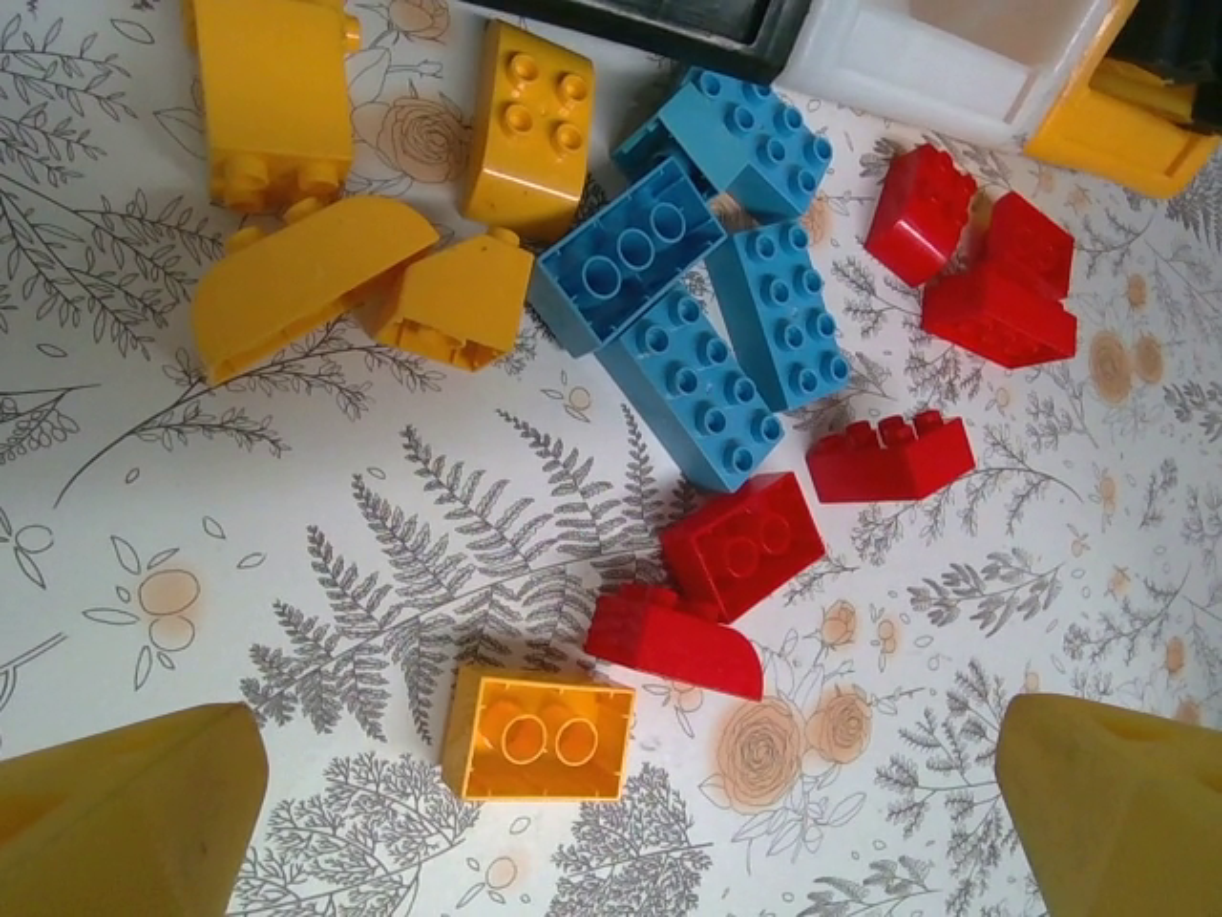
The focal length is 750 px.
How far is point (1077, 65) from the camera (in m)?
0.272
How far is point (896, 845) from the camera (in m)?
0.293
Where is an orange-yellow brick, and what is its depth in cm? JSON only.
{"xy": [277, 113], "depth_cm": 17.4}
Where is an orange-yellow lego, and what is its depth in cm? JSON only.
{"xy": [537, 86], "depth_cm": 21.8}
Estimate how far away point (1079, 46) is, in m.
0.270
